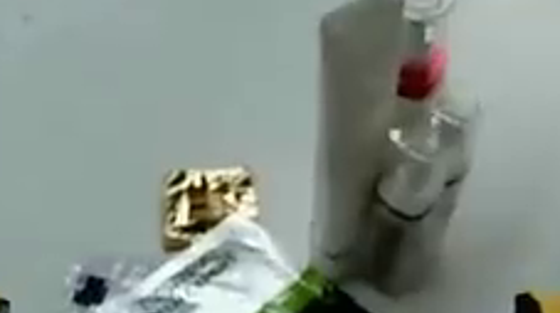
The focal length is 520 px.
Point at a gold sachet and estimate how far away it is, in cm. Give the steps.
Position in the image: (205, 200)
Endpoints: (161, 210), (257, 210)
Apparent size = 257 - 161 = 96 px
Physical size ~ 6.6 cm
Depth = focal length * physical size / apparent size = 520 * 6.6 / 96 = 35.8 cm
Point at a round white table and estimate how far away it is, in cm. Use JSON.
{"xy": [23, 40], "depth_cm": 54.0}
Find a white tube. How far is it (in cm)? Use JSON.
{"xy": [356, 119], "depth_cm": 21.7}
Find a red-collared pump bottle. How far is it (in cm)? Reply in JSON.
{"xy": [413, 119], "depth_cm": 24.4}
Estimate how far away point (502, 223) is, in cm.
32.3
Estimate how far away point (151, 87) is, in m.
0.46
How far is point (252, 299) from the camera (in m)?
0.29
